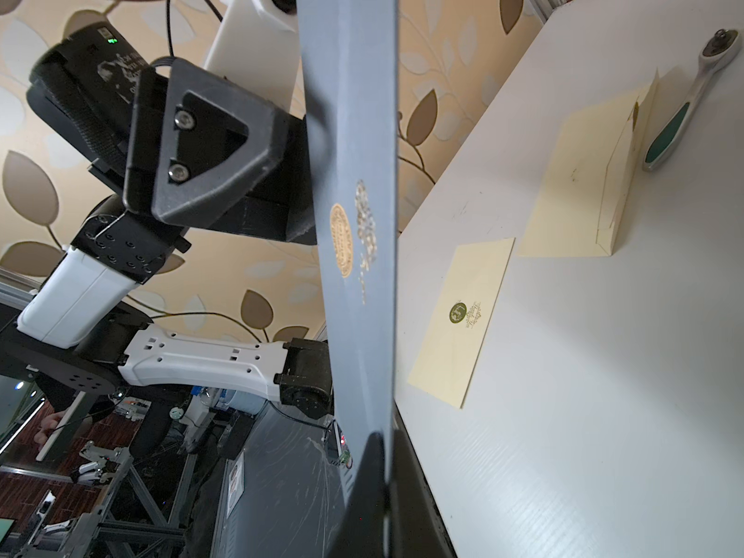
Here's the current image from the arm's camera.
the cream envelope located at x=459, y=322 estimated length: 21.6cm
